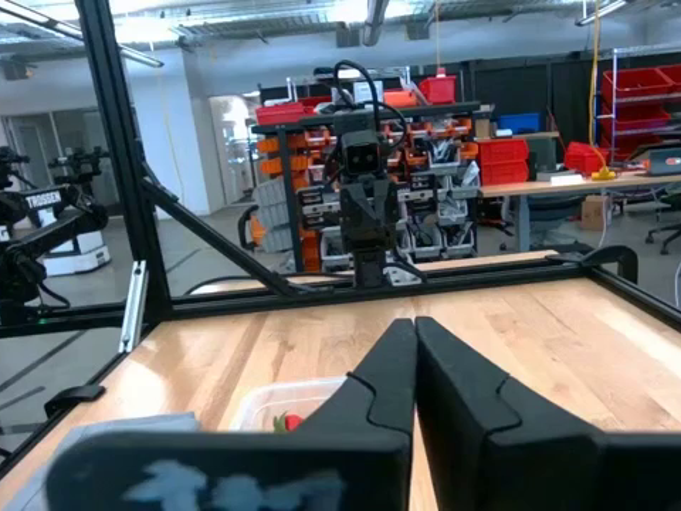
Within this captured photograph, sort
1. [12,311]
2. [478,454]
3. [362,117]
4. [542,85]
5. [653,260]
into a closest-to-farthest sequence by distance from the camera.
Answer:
[478,454] → [362,117] → [12,311] → [653,260] → [542,85]

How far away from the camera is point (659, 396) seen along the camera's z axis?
401 mm

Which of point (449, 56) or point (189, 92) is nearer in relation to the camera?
point (449, 56)

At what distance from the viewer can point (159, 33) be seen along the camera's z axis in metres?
4.529

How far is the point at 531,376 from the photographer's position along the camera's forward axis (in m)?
0.460

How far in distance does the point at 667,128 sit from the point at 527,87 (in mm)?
1031

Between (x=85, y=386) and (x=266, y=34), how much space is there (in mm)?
4650

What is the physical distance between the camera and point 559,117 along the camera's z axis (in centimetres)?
345.5

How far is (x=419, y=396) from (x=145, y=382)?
551 millimetres

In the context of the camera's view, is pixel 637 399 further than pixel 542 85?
No

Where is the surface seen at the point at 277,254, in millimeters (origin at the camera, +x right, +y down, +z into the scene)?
(-380, -4, 2865)

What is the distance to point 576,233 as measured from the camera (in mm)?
3126

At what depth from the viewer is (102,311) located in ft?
2.518

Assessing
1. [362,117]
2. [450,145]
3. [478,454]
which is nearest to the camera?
[478,454]

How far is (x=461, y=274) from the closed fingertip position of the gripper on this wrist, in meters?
0.679

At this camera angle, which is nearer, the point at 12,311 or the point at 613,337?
the point at 613,337

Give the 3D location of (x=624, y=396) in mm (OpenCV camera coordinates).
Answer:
(262, 130, 408)

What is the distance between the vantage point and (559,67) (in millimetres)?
3389

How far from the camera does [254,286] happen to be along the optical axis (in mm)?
808

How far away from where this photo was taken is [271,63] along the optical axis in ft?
15.258

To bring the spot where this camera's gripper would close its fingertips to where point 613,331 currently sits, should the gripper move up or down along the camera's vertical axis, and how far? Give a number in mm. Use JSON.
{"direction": "down", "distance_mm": 71}

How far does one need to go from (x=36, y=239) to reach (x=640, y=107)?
3.879m

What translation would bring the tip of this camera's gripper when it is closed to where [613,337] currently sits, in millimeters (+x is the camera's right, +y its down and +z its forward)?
(298, 75, 405)

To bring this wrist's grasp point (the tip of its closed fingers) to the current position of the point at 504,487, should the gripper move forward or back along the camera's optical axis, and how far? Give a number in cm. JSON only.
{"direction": "back", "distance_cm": 5.7}

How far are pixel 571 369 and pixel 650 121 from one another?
365.5 cm

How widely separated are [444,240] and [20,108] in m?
4.459

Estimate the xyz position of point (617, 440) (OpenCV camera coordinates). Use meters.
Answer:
(0.021, 0.014, 0.034)
